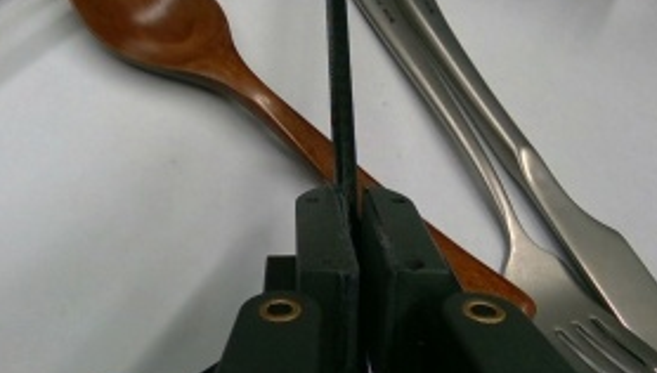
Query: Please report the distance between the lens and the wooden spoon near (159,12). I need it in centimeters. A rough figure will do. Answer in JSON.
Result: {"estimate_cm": 16}
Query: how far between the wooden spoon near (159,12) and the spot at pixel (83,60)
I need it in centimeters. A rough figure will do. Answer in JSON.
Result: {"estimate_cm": 3}
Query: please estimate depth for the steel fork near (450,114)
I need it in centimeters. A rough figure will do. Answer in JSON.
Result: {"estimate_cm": 17}
